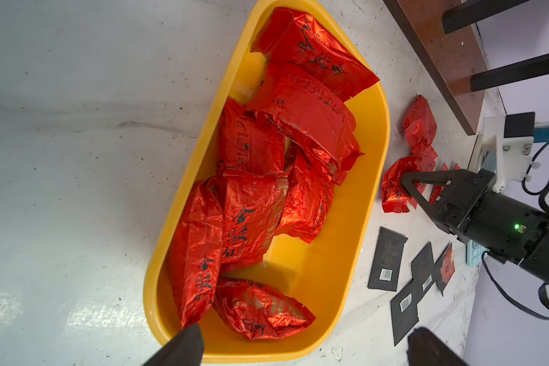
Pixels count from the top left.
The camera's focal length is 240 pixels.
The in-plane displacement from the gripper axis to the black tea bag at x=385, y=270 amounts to 122 mm to the right and 163 mm down.
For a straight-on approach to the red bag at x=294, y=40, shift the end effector 11 mm to the left and 114 mm up.
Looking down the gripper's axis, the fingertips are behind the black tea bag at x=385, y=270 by 227 mm.
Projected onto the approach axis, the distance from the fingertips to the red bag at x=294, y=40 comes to 157 mm.
